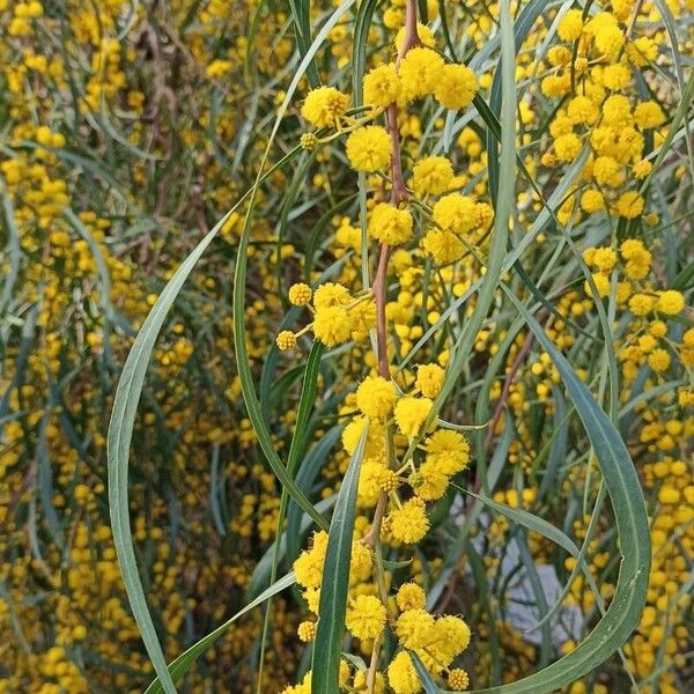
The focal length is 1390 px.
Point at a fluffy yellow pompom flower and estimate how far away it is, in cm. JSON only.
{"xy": [420, 72], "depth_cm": 31.3}
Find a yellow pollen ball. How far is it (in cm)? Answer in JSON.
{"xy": [369, 148], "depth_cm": 31.4}
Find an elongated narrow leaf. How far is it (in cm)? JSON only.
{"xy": [125, 436], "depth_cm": 29.9}
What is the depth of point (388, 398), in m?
0.306
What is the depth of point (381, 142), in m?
0.313
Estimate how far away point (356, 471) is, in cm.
29.9
